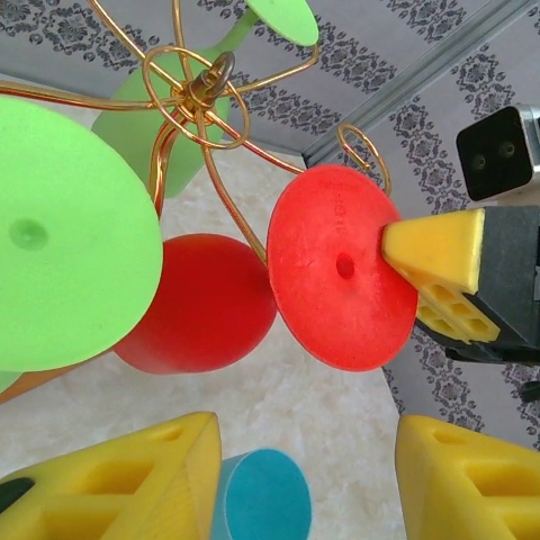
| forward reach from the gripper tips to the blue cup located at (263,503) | 6.7 inches |
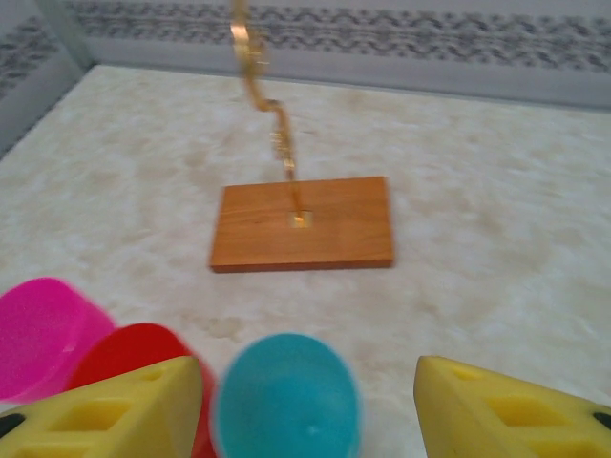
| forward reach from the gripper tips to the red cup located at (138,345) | 4.6 inches |
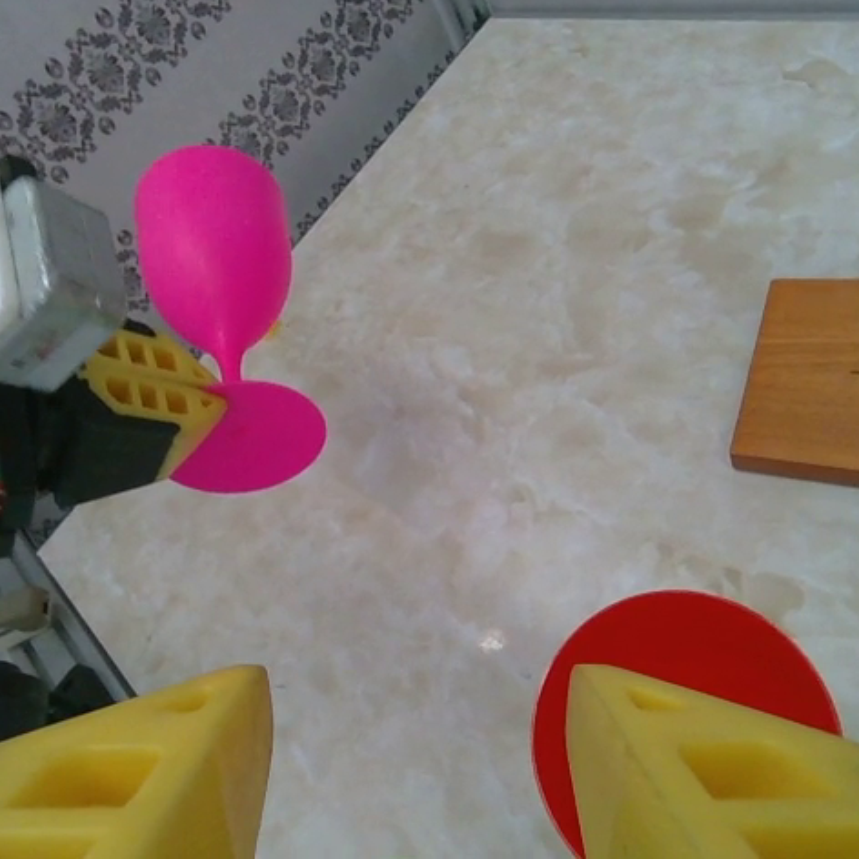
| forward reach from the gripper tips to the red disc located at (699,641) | 3.8 inches |
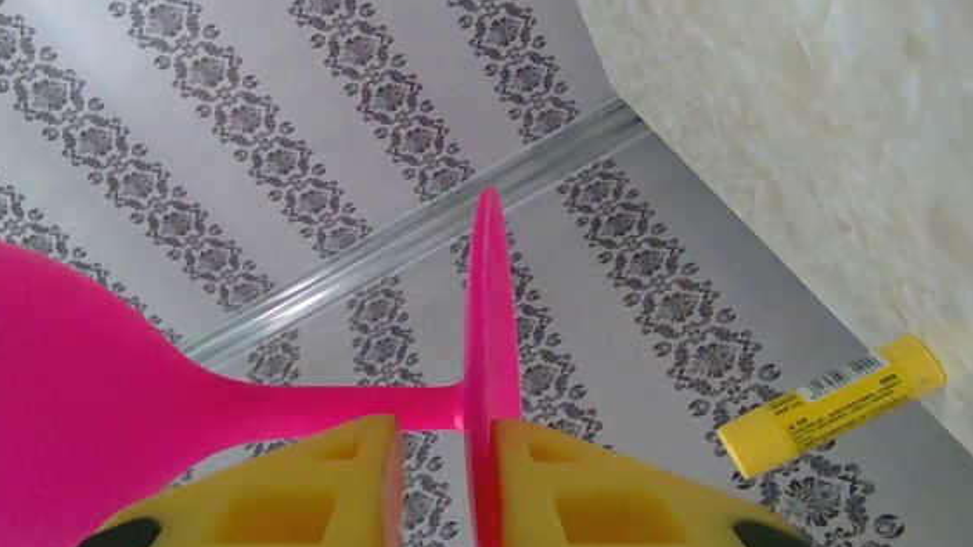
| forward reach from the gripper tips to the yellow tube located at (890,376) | 7.2 inches |
